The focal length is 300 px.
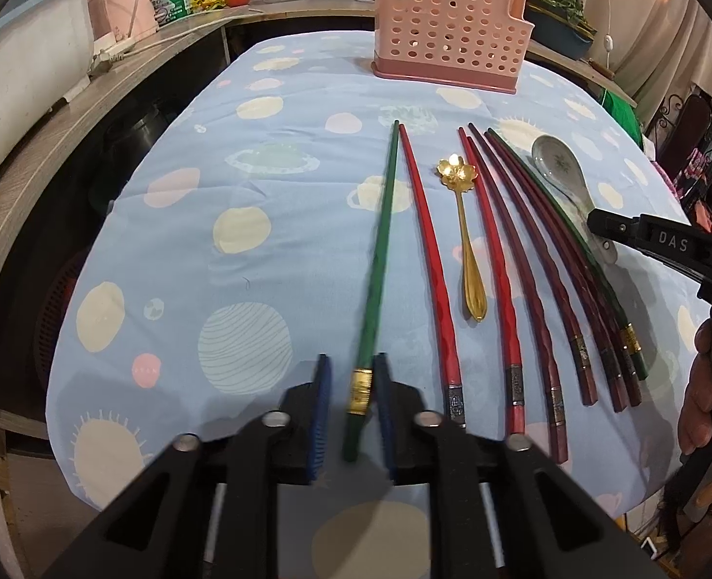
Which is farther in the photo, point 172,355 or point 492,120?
point 492,120

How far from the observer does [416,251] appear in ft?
0.517

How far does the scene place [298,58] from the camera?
0.998 feet

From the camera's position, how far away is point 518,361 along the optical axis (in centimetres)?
12.7

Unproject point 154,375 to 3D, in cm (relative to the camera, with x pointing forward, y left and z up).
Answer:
(12.0, 10.1, -4.3)

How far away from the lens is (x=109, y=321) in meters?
0.131

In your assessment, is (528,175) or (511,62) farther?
(511,62)

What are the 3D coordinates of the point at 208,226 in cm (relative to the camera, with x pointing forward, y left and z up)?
(16.3, 8.9, 3.8)

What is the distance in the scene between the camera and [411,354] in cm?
13.1

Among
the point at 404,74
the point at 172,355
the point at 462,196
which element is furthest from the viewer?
the point at 404,74

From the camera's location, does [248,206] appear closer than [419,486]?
No

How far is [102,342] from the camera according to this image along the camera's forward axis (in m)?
0.124

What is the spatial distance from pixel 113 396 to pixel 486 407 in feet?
0.618

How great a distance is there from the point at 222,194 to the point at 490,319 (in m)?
0.179

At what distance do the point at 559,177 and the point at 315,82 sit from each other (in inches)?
10.07

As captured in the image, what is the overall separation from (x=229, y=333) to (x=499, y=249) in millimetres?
151

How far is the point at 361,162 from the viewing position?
0.628 feet

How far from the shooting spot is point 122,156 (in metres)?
0.356

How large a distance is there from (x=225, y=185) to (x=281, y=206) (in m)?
0.049

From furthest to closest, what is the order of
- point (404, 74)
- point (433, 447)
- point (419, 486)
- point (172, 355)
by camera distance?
point (404, 74), point (172, 355), point (419, 486), point (433, 447)

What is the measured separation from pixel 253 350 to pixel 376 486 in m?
0.082

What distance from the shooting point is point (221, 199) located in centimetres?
17.3

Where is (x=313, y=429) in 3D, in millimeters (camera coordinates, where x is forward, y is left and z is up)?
(75, 12, -38)
